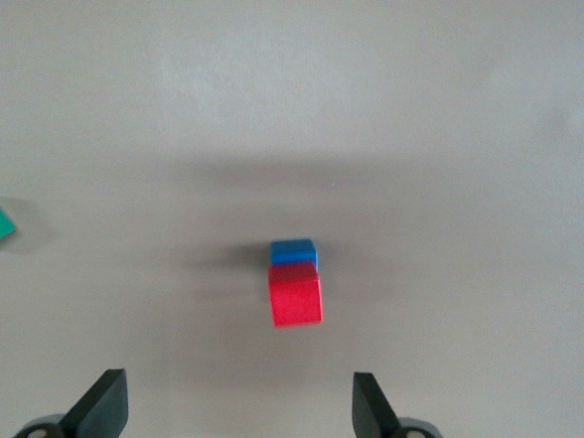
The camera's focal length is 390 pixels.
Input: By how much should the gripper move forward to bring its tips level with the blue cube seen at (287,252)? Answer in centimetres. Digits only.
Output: 25.7
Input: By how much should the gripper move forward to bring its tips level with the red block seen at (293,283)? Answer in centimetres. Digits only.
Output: 20.7
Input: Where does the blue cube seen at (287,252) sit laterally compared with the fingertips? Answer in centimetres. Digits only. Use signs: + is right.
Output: +3.3
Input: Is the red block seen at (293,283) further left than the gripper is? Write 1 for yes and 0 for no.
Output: 0
